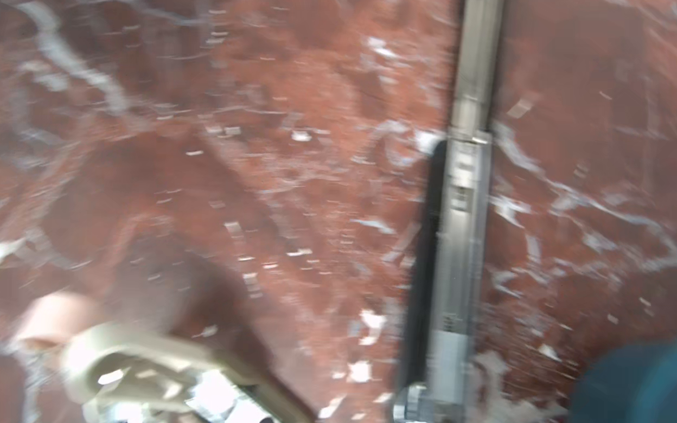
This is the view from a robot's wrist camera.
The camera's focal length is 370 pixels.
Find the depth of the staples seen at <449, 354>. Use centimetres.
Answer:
The distance between the lens and the staples seen at <449, 354> is 15.0 centimetres.
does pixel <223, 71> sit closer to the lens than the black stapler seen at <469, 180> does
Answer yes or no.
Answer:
no
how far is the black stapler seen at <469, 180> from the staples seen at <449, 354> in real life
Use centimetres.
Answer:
From the staples seen at <449, 354> to the black stapler seen at <469, 180> it is 7.5 centimetres.
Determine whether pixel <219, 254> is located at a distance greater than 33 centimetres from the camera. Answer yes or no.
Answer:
no
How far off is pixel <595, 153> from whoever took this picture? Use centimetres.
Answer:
Seen from the camera, pixel <595, 153> lies at a depth of 20.0 centimetres.
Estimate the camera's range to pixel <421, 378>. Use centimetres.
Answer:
From where the picture was taken, pixel <421, 378> is about 17.2 centimetres away.
